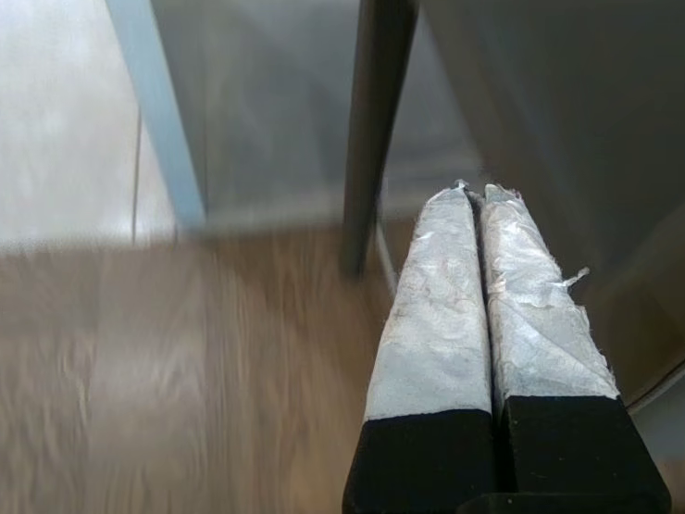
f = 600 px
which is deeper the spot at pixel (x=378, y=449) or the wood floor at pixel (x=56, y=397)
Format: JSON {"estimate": "wood floor at pixel (x=56, y=397)"}
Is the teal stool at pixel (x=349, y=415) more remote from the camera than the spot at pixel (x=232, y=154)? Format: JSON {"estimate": null}
